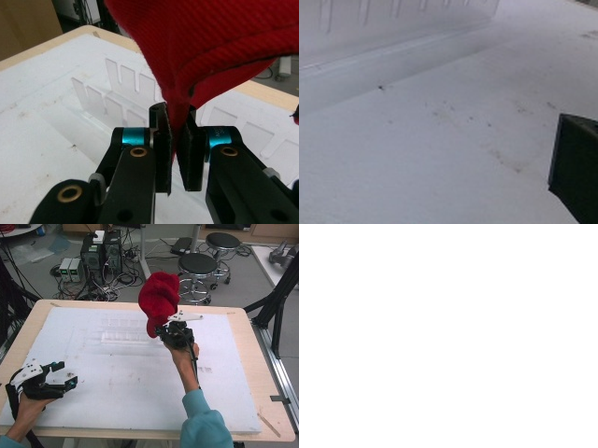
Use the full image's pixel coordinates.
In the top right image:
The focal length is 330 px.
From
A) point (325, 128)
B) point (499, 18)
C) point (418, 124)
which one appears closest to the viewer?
point (325, 128)

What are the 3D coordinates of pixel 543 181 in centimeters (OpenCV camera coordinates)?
(5.8, 4.3, 21.8)

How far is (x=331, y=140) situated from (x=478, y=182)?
3.73 inches

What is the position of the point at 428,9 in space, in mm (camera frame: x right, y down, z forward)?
(-21, -106, 342)

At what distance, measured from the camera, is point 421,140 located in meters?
0.220

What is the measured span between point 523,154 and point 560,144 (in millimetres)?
135

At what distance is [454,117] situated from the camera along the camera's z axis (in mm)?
250

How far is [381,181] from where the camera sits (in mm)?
182

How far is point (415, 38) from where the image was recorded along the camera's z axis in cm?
34.9

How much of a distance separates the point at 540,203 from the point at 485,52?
200mm

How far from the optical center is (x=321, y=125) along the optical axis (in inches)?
8.15

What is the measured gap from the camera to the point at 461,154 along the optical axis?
21.9 cm

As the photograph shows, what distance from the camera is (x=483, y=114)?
263 mm

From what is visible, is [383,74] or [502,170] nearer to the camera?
[502,170]

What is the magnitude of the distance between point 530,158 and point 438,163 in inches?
2.64

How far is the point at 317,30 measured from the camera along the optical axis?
24.6cm

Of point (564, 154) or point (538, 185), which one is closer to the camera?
point (564, 154)

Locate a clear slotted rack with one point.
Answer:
(371, 5)
